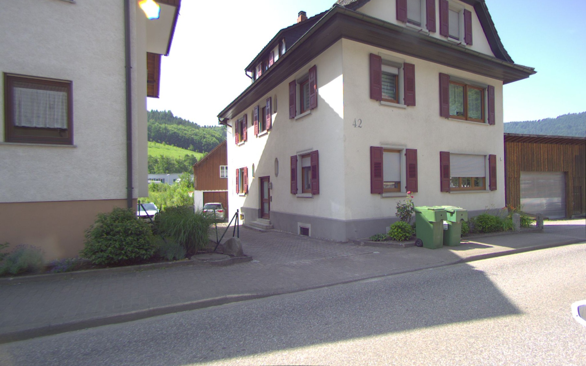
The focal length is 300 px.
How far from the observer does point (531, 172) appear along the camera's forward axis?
27.7 metres

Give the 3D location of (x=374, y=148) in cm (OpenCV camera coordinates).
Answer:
(263, -117, 991)

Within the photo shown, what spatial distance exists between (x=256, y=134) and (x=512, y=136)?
2347cm

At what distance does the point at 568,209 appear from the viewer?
28.8 m

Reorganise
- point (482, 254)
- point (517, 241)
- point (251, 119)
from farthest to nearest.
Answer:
point (251, 119), point (517, 241), point (482, 254)

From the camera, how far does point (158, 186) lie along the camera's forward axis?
2887 inches

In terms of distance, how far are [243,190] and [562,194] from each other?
30842 mm

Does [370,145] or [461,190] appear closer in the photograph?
[370,145]

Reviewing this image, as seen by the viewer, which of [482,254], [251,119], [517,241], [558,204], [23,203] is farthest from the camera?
[558,204]

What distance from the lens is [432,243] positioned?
800 centimetres

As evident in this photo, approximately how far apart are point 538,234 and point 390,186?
5.19 meters

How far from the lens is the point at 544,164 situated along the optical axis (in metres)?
27.8

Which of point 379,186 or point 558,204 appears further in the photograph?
point 558,204

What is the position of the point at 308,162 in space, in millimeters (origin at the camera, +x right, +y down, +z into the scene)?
(475, -810, 11217)

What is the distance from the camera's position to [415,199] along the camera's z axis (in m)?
11.0

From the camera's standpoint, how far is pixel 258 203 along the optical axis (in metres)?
15.9

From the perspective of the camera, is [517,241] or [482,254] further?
[517,241]

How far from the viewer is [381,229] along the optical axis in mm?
10013

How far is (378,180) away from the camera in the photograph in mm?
10073

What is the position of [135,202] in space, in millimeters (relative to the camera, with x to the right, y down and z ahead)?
(-3554, 373, 6704)

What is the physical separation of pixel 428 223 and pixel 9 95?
379 inches

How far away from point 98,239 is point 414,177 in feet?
31.3

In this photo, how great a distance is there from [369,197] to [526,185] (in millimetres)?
25665
